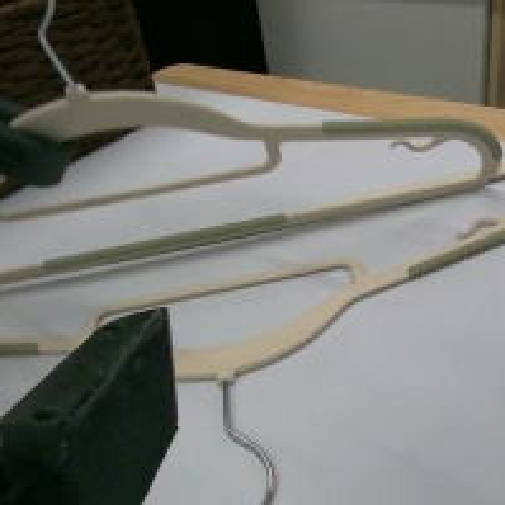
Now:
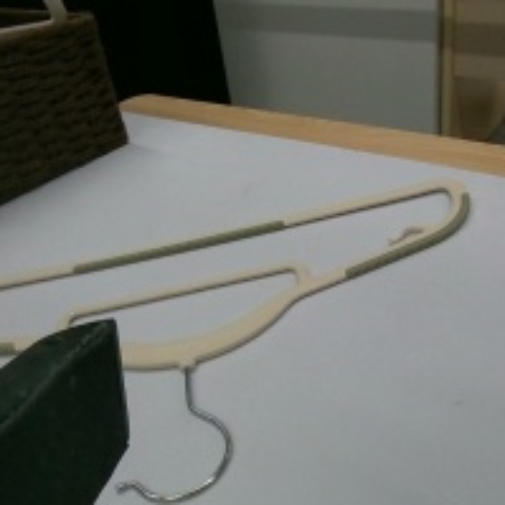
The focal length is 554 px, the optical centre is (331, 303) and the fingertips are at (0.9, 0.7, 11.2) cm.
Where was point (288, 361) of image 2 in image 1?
[342, 376]
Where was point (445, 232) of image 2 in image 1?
out of view
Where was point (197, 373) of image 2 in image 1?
[237, 387]
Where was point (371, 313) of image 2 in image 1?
[441, 320]
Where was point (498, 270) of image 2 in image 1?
out of view
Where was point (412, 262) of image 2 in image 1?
[486, 259]
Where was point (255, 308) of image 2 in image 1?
[304, 310]
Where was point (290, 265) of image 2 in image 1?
[344, 260]
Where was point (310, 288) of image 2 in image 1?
[369, 288]
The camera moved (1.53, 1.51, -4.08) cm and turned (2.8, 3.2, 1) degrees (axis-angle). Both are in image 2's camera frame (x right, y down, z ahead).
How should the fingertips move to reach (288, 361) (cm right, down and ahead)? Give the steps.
In image 1: (342, 376)
Lens distortion: small
Corrected for the turn = (342, 376) rotated by (-2.8, -3.2, -1) degrees = (313, 404)
Parallax in y = 404 - 361 = 43 px
Pixels from centre = 404 - 303 = 101 px
Depth = (focal length * move down - pixels from centre * move ahead) / parallax = (554 * 1.51 - 101 * (-4.08)) / 43 = (836.54 - (-412.08)) / 43 = 1248.62 / 43 = 29.0 cm
Right of the camera = (x - centre x) * depth / focal length = (288 - 331) * 29.0 / 554 = -2.3 cm
Down from the camera = (y - centre y) * depth / focal length = (361 - 303) * 29.0 / 554 = 3.0 cm
Offset = (right, down, depth) - fingertips = (-2.3, 3.0, 29.0) - (0.9, 0.7, 11.2) = (-3.2, 2.3, 17.8) cm
Between the fingers? no
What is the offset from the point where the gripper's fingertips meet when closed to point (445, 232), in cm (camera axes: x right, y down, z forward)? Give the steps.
In image 1: out of view, so can't triangulate
Depth ≈ 36.3 cm
Right of the camera = (x - centre x) * depth / focal length = (445 - 331) * 36.3 / 554 = 7.5 cm
Down from the camera = (y - centre y) * depth / focal length = (232 - 303) * 36.3 / 554 = -4.7 cm
Offset = (right, down, depth) - fingertips = (7.5, -4.7, 36.3) - (0.9, 0.7, 11.2) = (6.6, -5.4, 25.1) cm
Between the fingers? no
